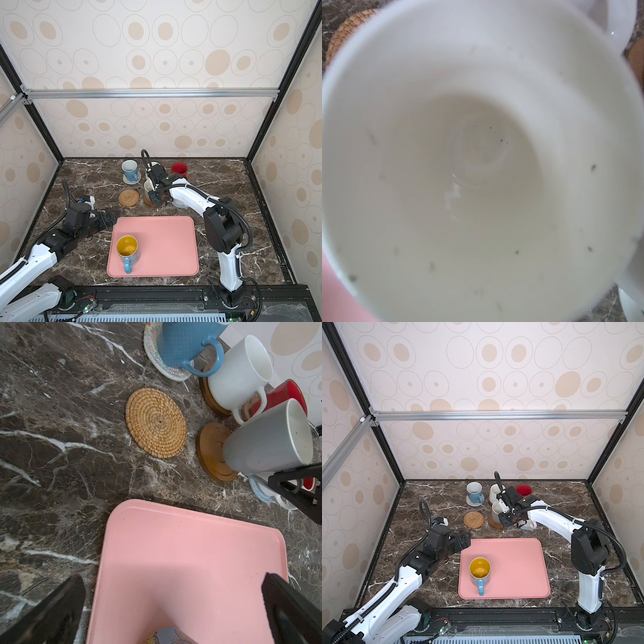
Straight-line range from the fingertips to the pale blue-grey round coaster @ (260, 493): 13.9 inches.
